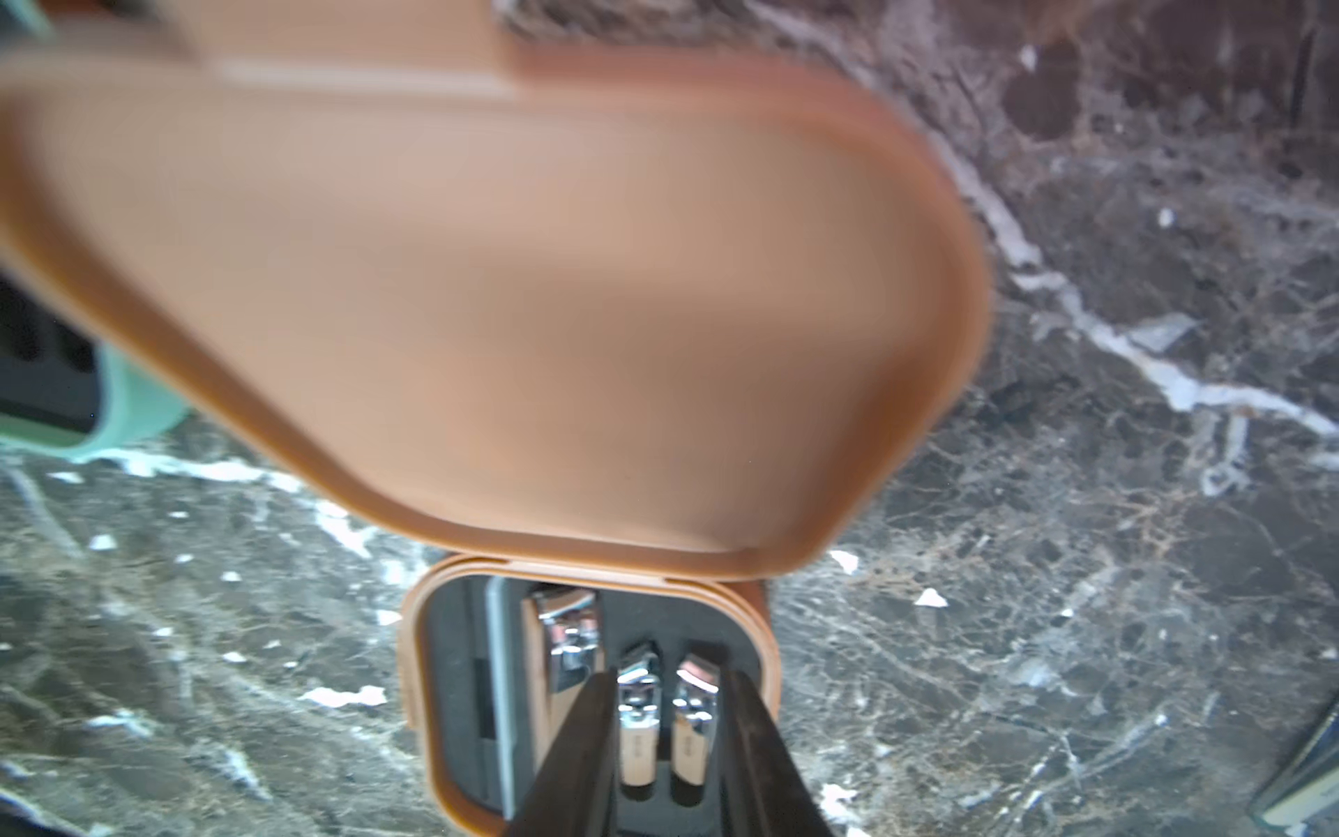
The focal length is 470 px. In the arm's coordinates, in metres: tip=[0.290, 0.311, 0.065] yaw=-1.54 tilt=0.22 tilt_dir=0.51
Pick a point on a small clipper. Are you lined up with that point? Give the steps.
Small clipper: at (639, 672)
Where the gripper would land: (678, 601)
Error right in the image ≈ -0.011 m
Error up in the image ≈ -0.025 m
Image right, in the arm's axes = (cos(yaw), sin(yaw)) = (cos(-1.54), sin(-1.54)) = (0.031, -1.000)
Image up, in the arm's axes = (-sin(yaw), cos(yaw)) = (1.000, 0.031)
Move = error right * image right + error up * image up = -0.011 * (0.031, -1.000) + (-0.025) * (1.000, 0.031) = (-0.025, 0.010) m
Goal = tip + move = (0.290, 0.311) + (-0.025, 0.010) = (0.265, 0.321) m
Distance to move = sqrt((-0.025)^2 + 0.010^2) = 0.027 m
Lined up (within 0.02 m)? 0.027 >= 0.02, so no
